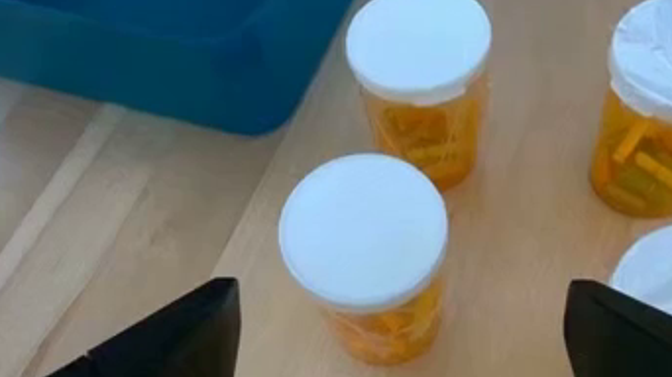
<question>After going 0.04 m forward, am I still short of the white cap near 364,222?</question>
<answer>Yes.</answer>
